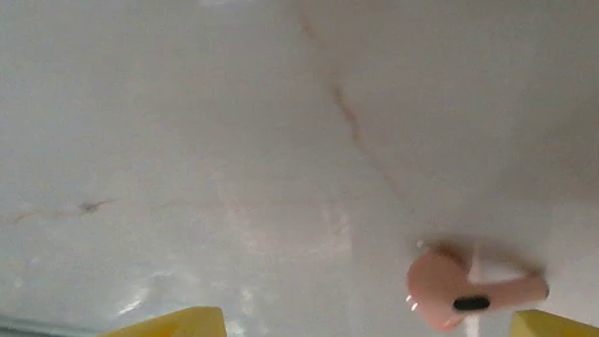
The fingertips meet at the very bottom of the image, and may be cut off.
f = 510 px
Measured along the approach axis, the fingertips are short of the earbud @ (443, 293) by 2 cm.
